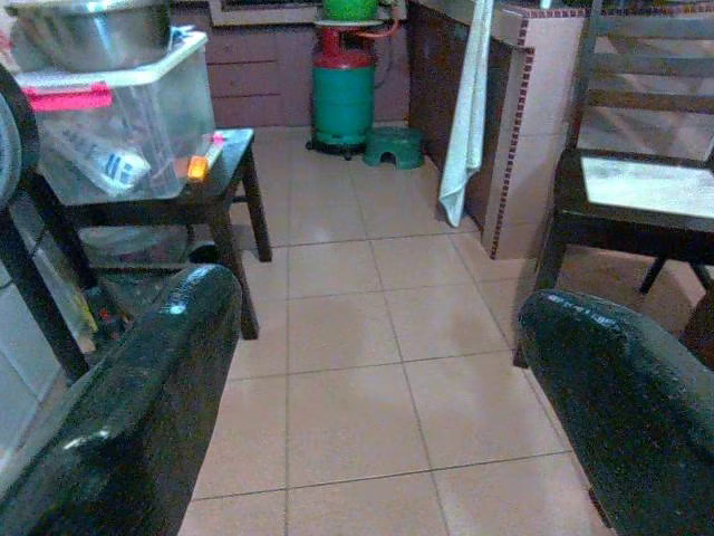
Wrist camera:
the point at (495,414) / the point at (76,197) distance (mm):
931
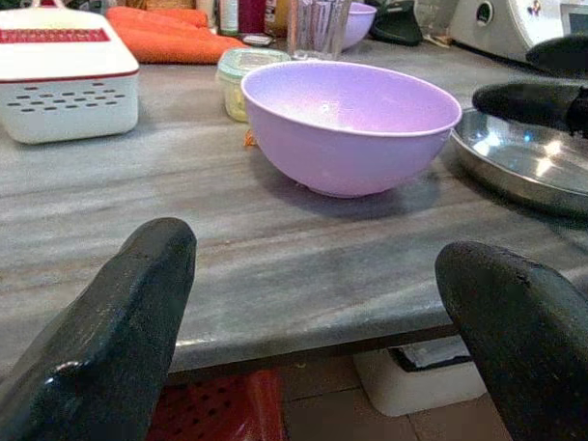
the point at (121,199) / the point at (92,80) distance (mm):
93
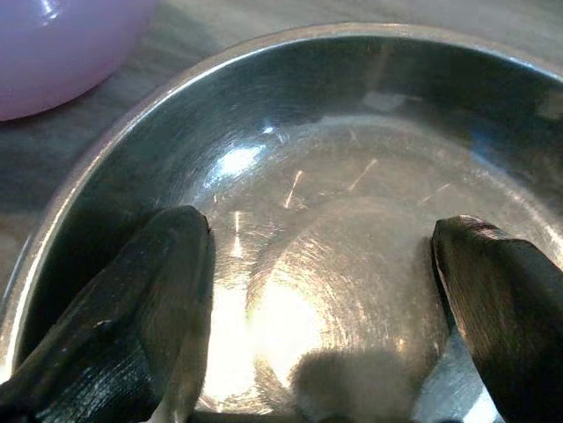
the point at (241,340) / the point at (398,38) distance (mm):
101
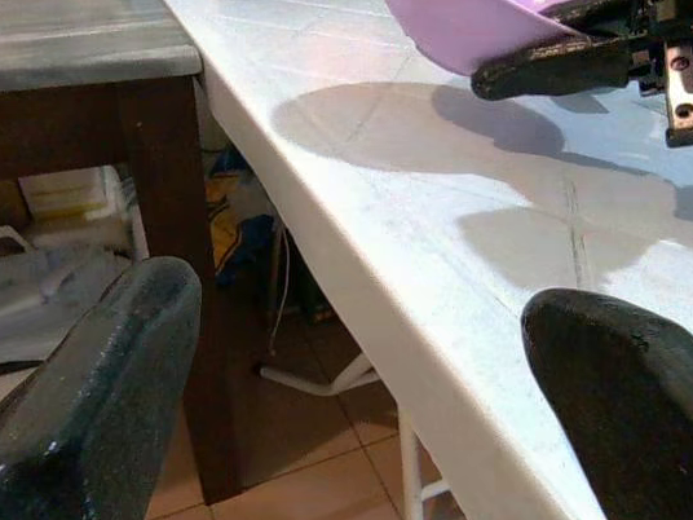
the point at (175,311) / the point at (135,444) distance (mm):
22
